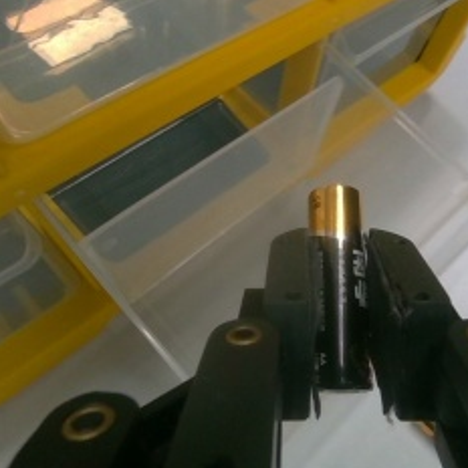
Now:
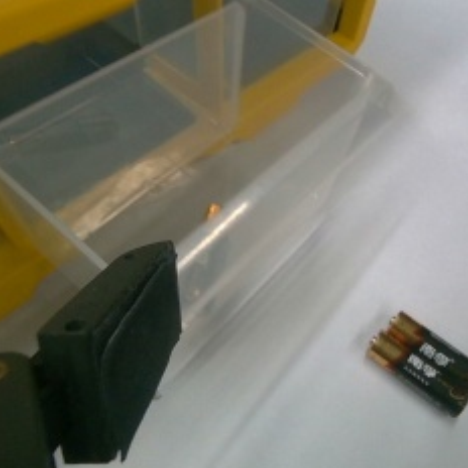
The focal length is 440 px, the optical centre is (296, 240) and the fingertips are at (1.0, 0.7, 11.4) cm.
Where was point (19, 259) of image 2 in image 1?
[96, 301]
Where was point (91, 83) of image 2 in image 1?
[189, 176]
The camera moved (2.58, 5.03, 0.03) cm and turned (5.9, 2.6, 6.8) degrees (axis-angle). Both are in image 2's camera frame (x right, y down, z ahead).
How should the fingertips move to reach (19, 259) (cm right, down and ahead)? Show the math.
Same point in image 1: (96, 301)
Lens distortion: small
With the camera's turn undone = (96, 301) rotated by (-5.9, -2.6, -6.8) degrees = (78, 376)
Disparity in y = 376 - 259 = 117 px
Pixels from centre = 376 - 240 = 136 px
Depth = (focal length * move down - pixels from centre * move ahead) / disparity = (440 * 5.03 - 136 * 0.03) / 117 = (2213.2 - 4.08) / 117 = 2209.12 / 117 = 18.9 cm
Right of the camera: about -12.1 cm
Down from the camera: about 0.8 cm
From the fingertips = (right, down, depth) - fingertips = (-12.1, 0.8, 18.9) - (1.0, 0.7, 11.4) = (-13.1, 0.1, 7.5) cm
Would closing now pinch that exact spot? no
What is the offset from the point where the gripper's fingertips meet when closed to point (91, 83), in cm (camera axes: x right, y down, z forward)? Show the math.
Same point in image 1: (189, 176)
Lens distortion: small
With the camera's turn undone = (189, 176) rotated by (-5.9, -2.6, -6.8) degrees = (164, 235)
Disparity in y = 235 - 83 = 152 px
Pixels from centre = 235 - 240 = -5 px
Depth = (focal length * move down - pixels from centre * move ahead) / disparity = (440 * 5.03 - (-5) * 0.03) / 152 = (2213.2 - (-0.15)) / 152 = 2213.35 / 152 = 14.6 cm
Right of the camera = (x - centre x) * depth / focal length = (91 - 296) * 14.6 / 440 = -6.8 cm
Down from the camera = (y - centre y) * depth / focal length = (83 - 240) * 14.6 / 440 = -5.2 cm
From the fingertips = (right, down, depth) - fingertips = (-6.8, -5.2, 14.6) - (1.0, 0.7, 11.4) = (-7.8, -5.9, 3.2) cm
Would closing now pinch that exact spot? no
